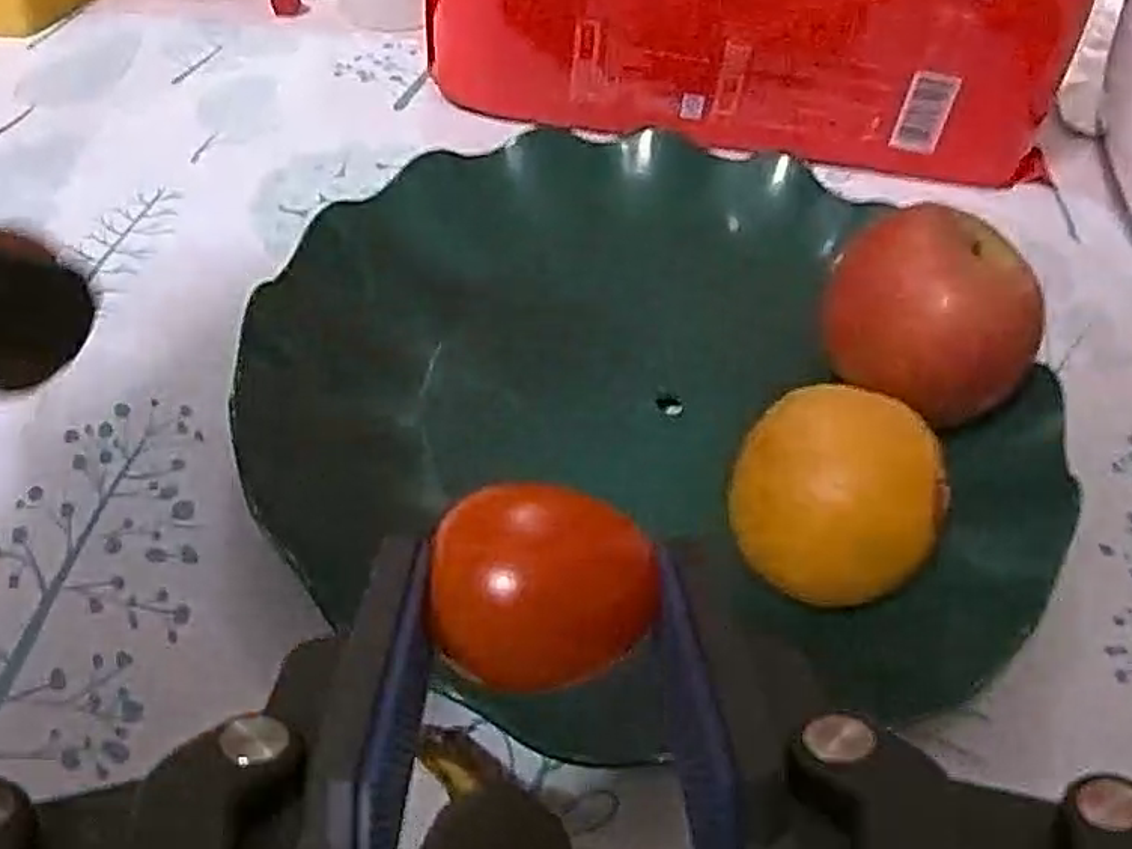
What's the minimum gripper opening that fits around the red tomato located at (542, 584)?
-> 0.029 metres
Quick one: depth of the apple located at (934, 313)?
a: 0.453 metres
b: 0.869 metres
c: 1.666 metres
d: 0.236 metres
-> d
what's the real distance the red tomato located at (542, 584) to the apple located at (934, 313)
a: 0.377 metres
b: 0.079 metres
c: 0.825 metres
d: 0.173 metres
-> d
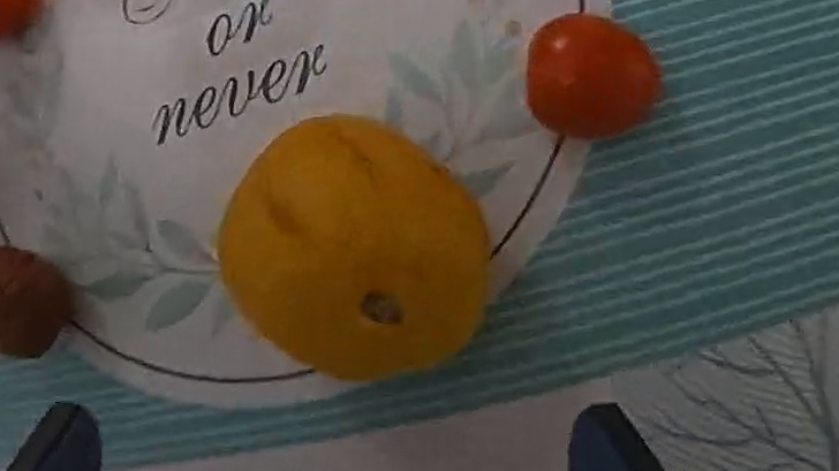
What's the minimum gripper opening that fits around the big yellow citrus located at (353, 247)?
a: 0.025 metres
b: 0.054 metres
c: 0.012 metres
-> b
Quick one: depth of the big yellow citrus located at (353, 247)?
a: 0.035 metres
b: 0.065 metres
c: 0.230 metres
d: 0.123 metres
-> d
